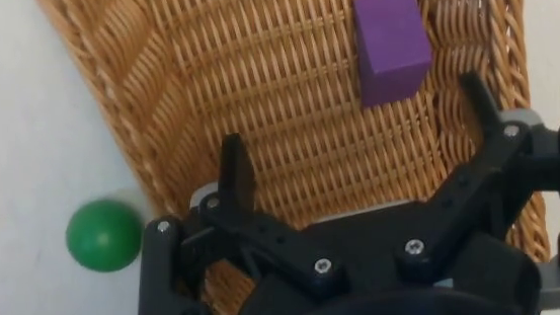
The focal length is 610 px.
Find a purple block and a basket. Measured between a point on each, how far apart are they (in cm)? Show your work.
Purple block: at (394, 50), depth ≈ 29.9 cm
Basket: at (195, 48), depth ≈ 32.2 cm
Offset across the image ≈ 9.9 cm
Depth offset = 32.2 − 29.9 = 2.3 cm
Distance = √(offset across the image² + depth offset²) = √(9.9² + 2.3²) = 10.2 cm
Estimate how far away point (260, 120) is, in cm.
34.4
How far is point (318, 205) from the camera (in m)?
0.373
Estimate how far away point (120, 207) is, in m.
0.368
